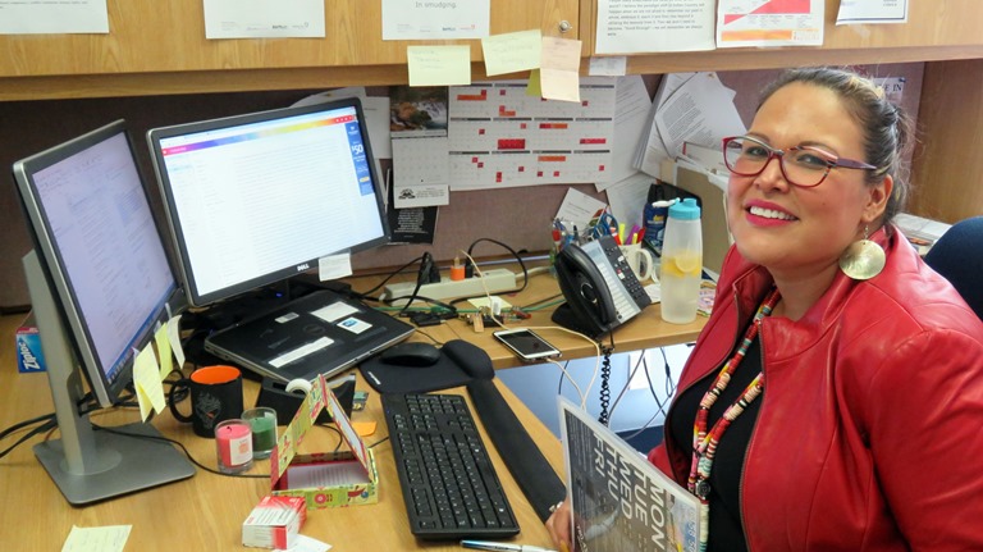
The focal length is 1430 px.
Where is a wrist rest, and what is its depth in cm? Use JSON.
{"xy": [517, 448], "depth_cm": 239.6}
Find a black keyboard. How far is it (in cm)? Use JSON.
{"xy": [446, 469], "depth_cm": 231.4}
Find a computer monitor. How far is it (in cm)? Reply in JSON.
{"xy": [97, 309], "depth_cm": 219.1}
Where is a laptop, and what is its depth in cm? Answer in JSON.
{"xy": [307, 338], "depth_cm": 274.1}
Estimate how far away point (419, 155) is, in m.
3.18
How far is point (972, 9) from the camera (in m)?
3.07
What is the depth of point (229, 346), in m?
2.68
